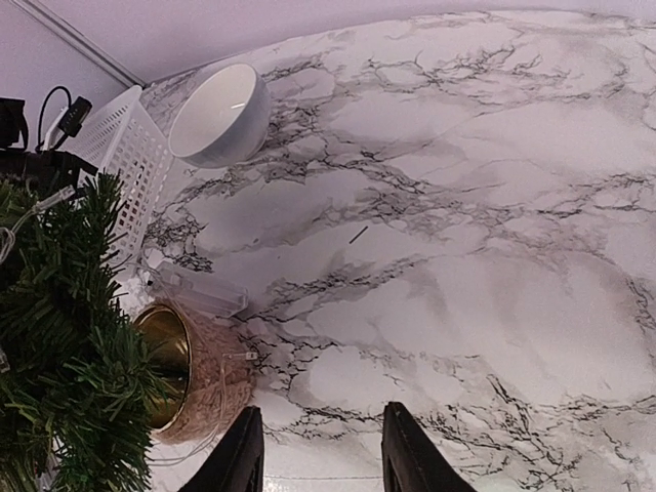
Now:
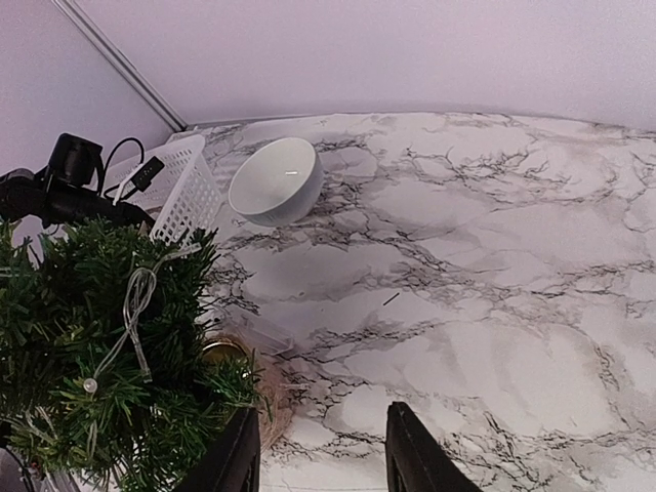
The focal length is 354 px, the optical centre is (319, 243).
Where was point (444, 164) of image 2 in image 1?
[413, 70]
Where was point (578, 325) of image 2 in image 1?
[603, 252]
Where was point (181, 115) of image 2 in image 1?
[138, 74]
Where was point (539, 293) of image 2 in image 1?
[548, 212]
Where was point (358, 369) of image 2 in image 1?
[324, 327]
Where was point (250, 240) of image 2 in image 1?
[202, 188]
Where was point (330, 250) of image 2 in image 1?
[285, 185]
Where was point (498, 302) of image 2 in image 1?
[496, 228]
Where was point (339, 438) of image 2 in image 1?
[308, 415]
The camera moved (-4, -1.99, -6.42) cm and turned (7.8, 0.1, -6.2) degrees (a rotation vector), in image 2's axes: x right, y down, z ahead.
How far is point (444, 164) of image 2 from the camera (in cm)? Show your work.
Same point in image 1: (413, 70)
Lens distortion: too large to triangulate
Depth by eye ~ 37.8 cm
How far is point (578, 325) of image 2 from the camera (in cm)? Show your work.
Same point in image 1: (603, 252)
Lens distortion: too large to triangulate
Depth by eye ~ 22.8 cm
